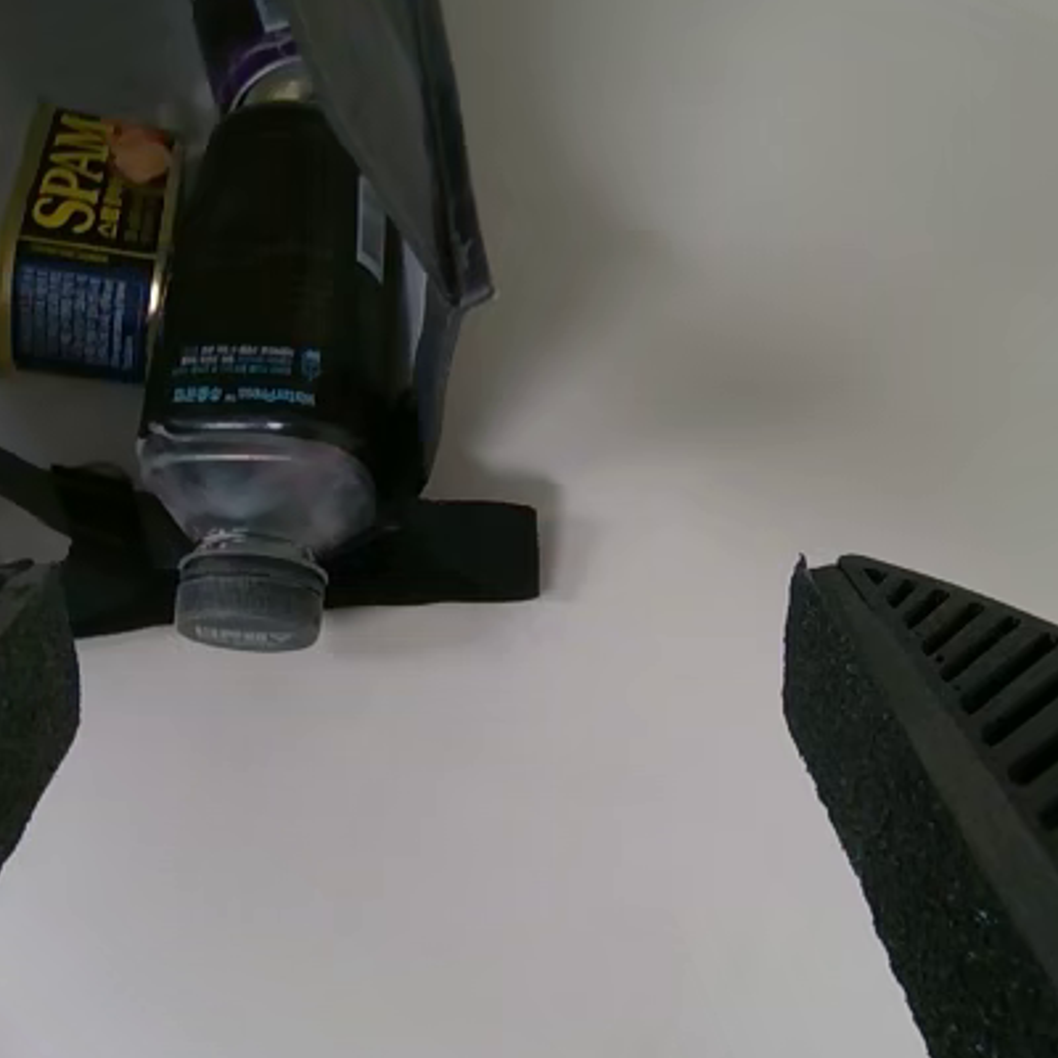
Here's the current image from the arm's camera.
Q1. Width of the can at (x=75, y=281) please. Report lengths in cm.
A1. 4.8

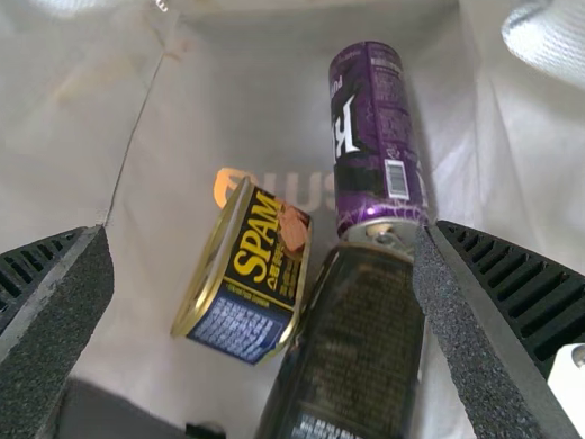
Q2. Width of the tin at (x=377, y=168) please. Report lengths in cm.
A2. 5.1

